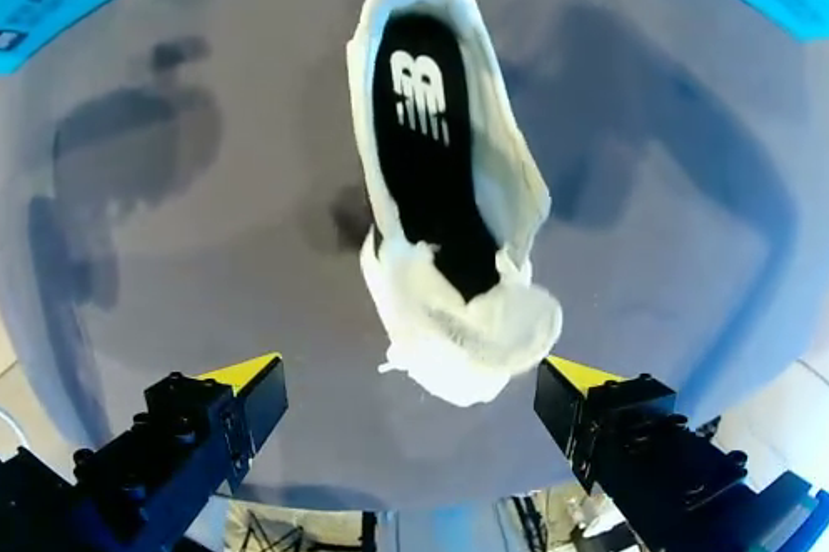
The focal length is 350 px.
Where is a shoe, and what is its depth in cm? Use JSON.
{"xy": [461, 202], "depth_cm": 21.7}
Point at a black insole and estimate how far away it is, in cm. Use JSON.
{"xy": [424, 132], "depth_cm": 20.4}
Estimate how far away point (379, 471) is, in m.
0.334
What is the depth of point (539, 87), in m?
0.236
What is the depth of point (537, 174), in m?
0.144
